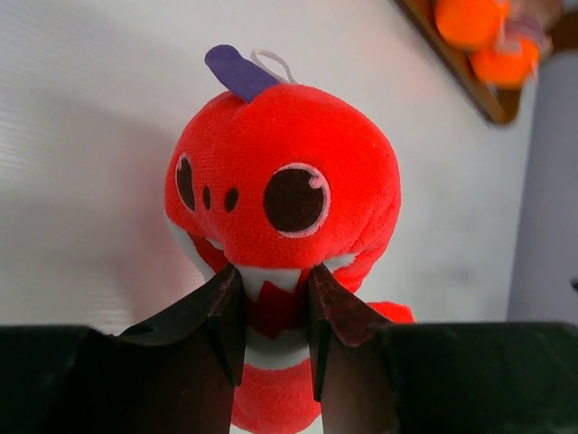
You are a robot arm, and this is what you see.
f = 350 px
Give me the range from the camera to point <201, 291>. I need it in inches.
4.0 in
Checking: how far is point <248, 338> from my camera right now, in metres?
0.128 m
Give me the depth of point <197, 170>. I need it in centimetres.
12.1 cm
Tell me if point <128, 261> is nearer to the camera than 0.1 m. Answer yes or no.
no
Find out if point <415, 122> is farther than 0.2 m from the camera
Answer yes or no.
yes
